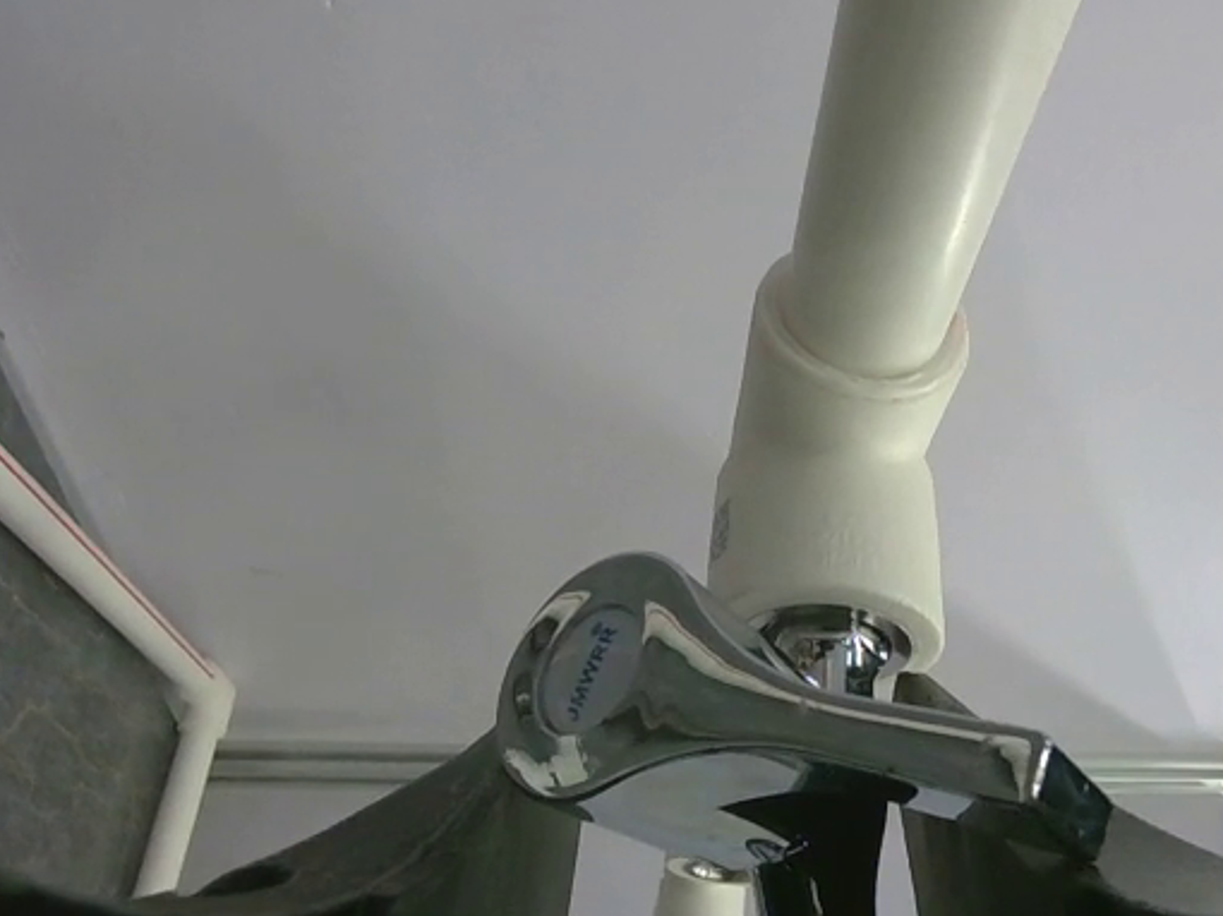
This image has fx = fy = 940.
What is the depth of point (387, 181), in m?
0.48
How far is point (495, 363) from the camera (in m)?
0.56
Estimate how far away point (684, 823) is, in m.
0.11
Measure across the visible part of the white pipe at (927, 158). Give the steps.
Physical size ~ 2.4 cm
Endpoints: (818, 115), (1003, 189)
Size in the image = sqrt((1003 - 818)**2 + (189 - 115)**2) = 199 px
